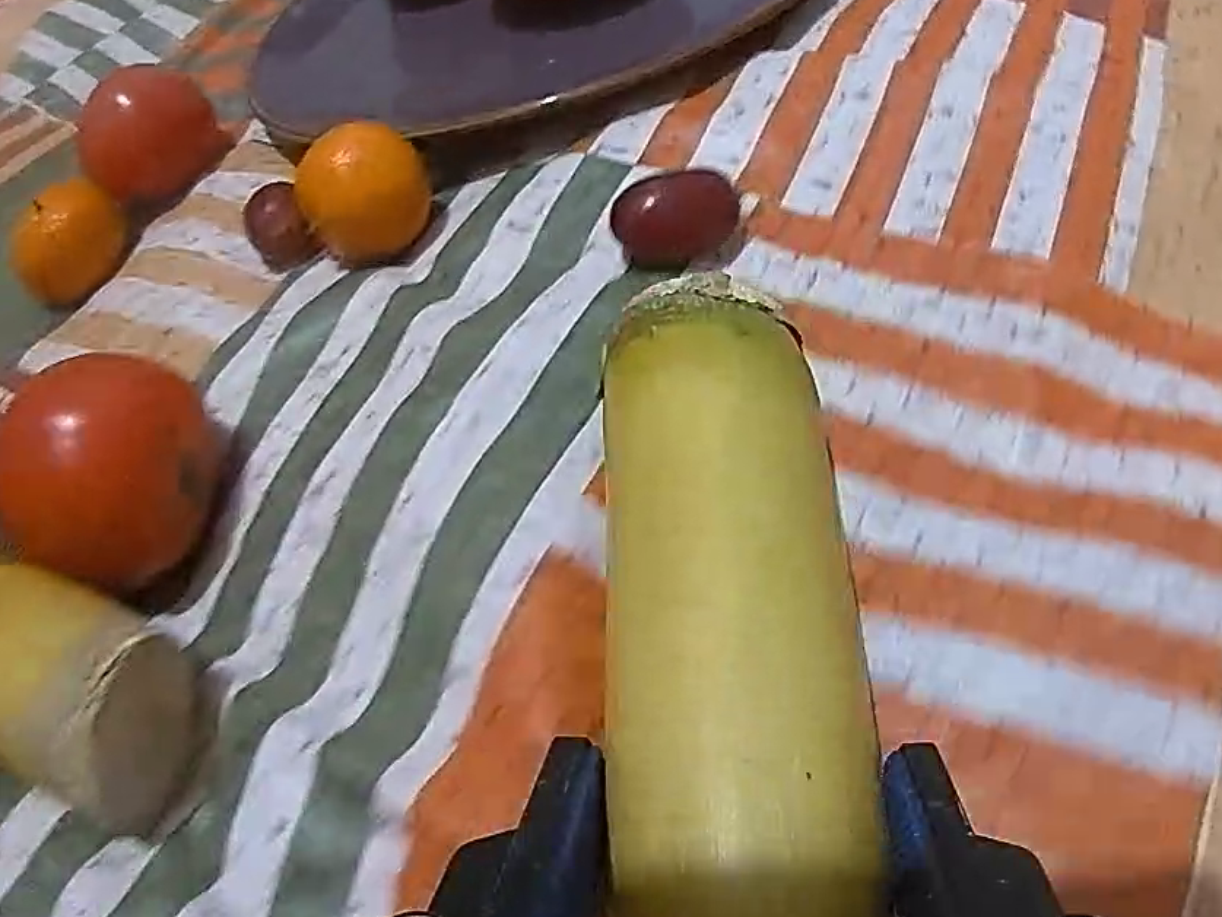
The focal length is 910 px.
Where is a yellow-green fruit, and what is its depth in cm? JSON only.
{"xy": [742, 714], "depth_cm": 10.9}
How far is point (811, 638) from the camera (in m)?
0.117
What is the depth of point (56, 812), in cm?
12.5
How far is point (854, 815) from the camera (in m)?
0.106
